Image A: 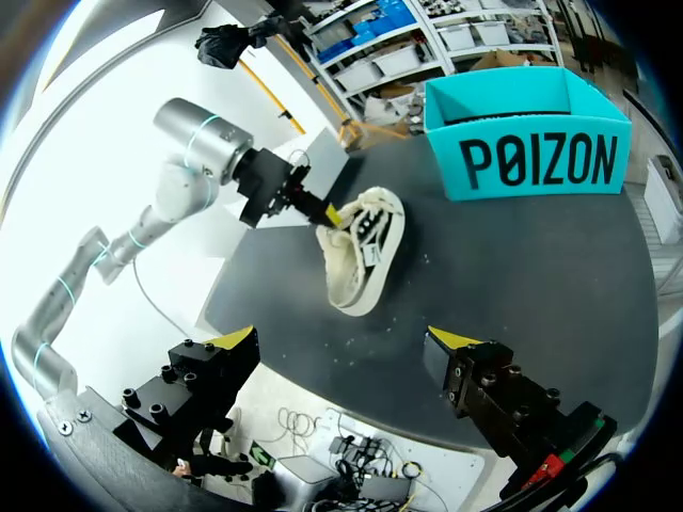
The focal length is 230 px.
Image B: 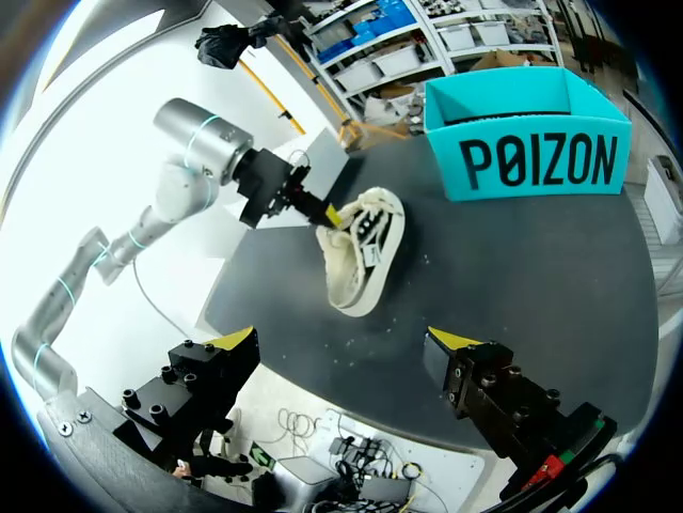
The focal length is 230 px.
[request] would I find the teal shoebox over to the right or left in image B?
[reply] Right
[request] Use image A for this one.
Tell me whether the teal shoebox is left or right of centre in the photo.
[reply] Right
